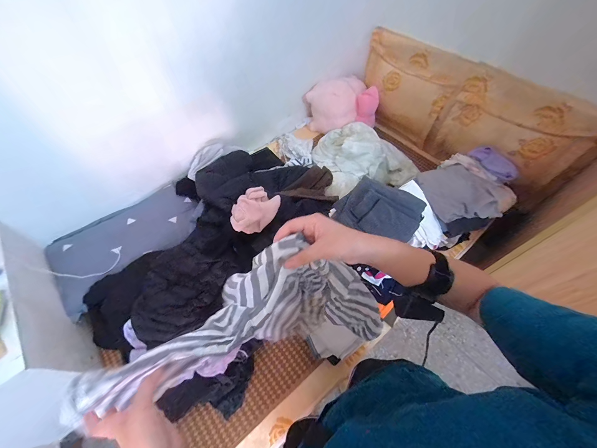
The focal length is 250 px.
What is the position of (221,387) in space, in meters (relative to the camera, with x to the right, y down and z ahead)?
(-0.258, 0.547, 0.844)

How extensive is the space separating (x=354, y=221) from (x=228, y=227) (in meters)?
0.519

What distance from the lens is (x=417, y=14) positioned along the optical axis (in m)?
1.166

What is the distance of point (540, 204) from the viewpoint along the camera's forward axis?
3.852 feet

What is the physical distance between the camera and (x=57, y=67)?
1141 millimetres

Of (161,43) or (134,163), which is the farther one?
(134,163)

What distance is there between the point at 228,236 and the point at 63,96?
109.2 cm

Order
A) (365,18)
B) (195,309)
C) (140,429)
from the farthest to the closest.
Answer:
(365,18), (195,309), (140,429)

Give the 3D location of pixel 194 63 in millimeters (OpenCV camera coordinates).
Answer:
(-559, -864, 1361)

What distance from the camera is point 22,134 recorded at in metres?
1.148

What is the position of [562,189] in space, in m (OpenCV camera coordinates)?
(1.139, -0.147, 1.087)

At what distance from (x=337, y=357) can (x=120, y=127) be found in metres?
1.577

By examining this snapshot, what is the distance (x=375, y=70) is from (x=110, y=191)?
171.4 cm

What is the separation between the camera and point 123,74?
1.270 m

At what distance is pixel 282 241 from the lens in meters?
0.325

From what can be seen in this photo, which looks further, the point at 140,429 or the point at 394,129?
the point at 394,129

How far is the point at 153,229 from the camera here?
115.0 centimetres

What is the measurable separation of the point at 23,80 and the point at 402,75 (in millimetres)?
1742

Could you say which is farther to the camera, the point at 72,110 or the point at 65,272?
the point at 72,110

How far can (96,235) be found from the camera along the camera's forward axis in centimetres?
111.6

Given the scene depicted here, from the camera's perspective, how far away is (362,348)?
0.937 meters

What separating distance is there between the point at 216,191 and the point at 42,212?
0.971 meters

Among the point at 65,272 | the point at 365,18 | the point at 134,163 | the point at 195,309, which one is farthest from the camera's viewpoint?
the point at 134,163
